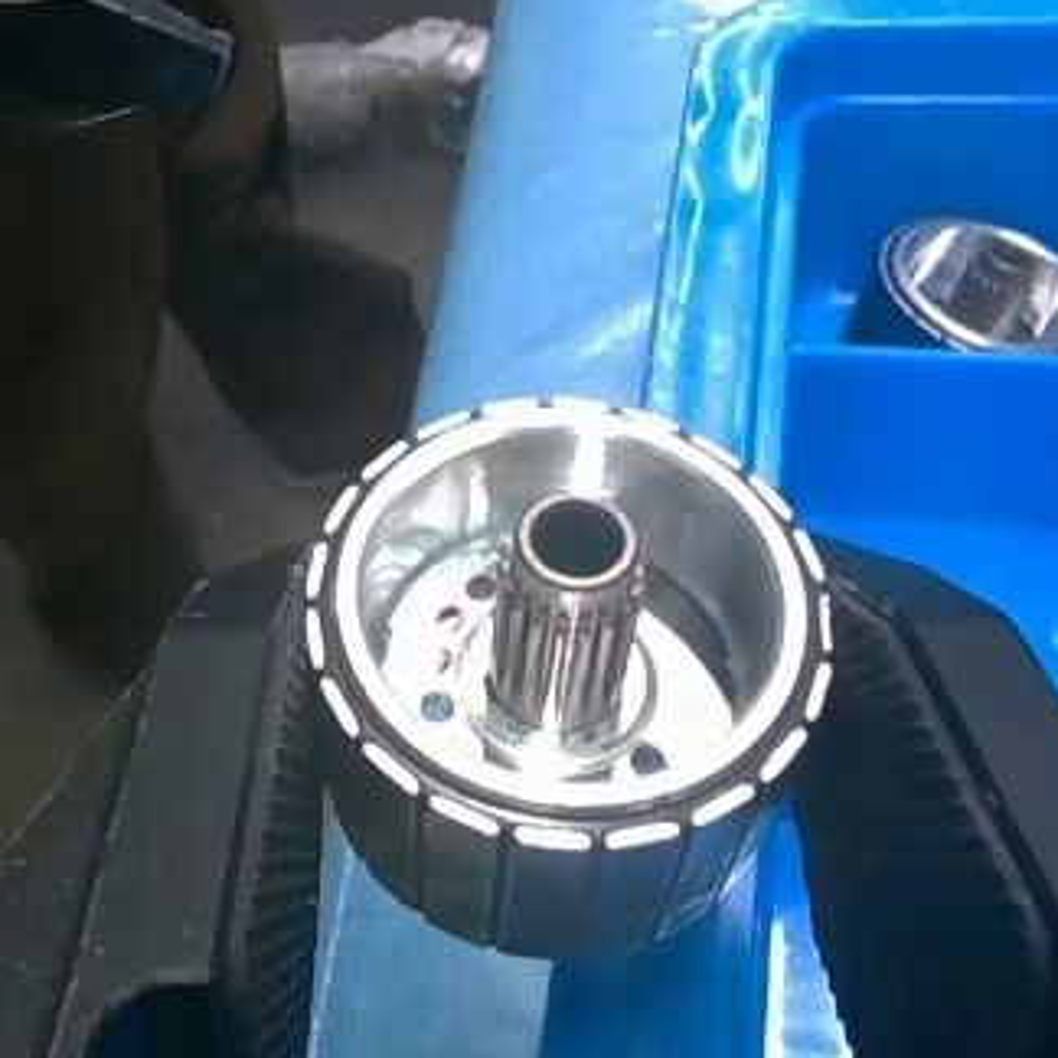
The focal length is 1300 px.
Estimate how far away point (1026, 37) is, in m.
0.17
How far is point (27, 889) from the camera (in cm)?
6.6
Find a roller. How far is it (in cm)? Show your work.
Location: (560, 664)
Edge pixels: (546, 399), (596, 955)
Size in the image = √((596 - 546)² + (955 - 399)²) = 558 px
Physical size ≈ 3.9 cm
Distance from the camera = focal length · physical size / size in the image = 1300 · 3.9 / 558 = 9.1 cm
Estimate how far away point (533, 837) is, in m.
0.07
